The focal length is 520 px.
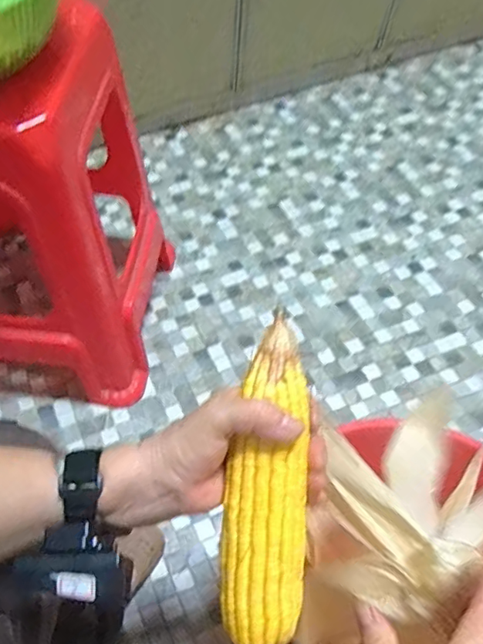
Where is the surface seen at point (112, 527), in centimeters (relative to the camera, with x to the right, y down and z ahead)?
(-8.5, 13.6, 31.8)

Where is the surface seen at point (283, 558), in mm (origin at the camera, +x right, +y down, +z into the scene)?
(27, 150, 315)

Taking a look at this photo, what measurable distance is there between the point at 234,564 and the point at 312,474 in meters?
0.077

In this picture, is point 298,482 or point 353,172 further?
point 353,172

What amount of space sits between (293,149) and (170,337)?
55.1cm

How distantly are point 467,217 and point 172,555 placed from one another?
0.878m

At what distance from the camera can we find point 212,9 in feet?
3.727

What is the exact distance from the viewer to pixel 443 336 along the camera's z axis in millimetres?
985

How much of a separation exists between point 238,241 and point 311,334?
257mm

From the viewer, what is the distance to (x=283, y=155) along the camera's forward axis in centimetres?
122.8

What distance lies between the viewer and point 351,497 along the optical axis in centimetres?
40.9

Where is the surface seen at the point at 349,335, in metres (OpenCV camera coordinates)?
(0.191, 0.030, 0.977)

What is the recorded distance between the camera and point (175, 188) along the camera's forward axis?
115.5 centimetres

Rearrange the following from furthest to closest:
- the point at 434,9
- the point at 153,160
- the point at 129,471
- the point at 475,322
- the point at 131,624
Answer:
the point at 434,9 > the point at 153,160 > the point at 475,322 > the point at 131,624 > the point at 129,471

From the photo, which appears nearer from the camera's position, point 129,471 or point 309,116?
point 129,471

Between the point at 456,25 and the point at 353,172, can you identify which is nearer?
the point at 353,172

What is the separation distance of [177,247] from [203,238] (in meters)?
0.057

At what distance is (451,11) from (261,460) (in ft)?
4.437

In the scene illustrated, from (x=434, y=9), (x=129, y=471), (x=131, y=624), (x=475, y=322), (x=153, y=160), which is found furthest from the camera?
(x=434, y=9)

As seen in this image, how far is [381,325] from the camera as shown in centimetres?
99.2

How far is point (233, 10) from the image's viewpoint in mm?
1156

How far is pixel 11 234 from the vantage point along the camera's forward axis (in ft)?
3.333

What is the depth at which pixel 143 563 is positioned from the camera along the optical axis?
67.9cm
